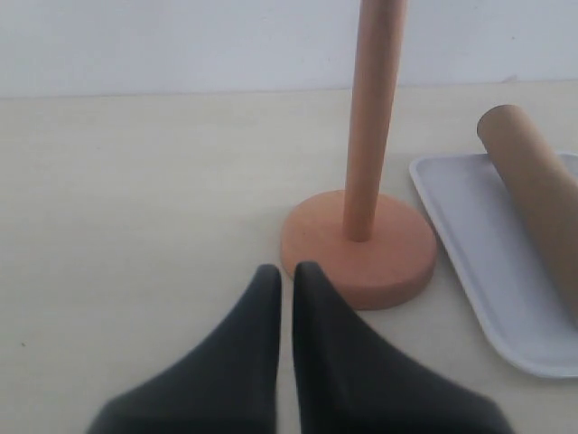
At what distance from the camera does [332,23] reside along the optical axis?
0.618 metres

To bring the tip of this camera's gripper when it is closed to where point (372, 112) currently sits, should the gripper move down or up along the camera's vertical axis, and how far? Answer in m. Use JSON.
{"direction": "up", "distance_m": 0.087}

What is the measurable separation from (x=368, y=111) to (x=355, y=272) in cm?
12.3

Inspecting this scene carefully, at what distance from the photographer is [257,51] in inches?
25.16

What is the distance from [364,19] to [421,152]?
0.946ft

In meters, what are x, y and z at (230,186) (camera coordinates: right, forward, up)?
(-0.060, 0.472, 0.011)

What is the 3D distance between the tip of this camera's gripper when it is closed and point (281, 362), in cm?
20.1

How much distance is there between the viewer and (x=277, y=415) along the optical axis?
10.76 inches

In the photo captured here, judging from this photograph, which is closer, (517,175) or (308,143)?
(517,175)

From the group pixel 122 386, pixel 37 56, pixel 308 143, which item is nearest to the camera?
pixel 122 386

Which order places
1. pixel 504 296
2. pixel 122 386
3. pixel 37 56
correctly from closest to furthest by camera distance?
1. pixel 122 386
2. pixel 504 296
3. pixel 37 56

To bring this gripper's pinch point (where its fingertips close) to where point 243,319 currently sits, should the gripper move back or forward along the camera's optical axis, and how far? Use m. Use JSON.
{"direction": "back", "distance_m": 0.034}

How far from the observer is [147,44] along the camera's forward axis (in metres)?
0.626

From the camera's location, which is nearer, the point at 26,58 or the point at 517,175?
the point at 517,175

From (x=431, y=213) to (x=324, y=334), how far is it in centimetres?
35.9

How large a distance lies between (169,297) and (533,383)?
0.259 m

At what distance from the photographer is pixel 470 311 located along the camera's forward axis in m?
0.331

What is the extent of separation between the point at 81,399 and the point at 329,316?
0.859ft

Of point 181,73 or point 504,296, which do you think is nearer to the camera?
point 504,296

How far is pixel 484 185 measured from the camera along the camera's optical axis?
17.97 inches

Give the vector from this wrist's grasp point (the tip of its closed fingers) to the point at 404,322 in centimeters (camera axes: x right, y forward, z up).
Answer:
(8.3, 20.5, -5.9)

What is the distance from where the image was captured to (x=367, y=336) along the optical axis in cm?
8.0

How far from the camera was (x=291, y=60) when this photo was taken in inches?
25.52

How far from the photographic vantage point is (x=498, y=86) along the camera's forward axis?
0.670 meters

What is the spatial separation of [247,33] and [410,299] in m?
0.442

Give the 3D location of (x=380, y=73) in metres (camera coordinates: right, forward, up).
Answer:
(0.057, 0.273, 0.075)

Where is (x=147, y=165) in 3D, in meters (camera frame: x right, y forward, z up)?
(-0.161, 0.514, 0.037)
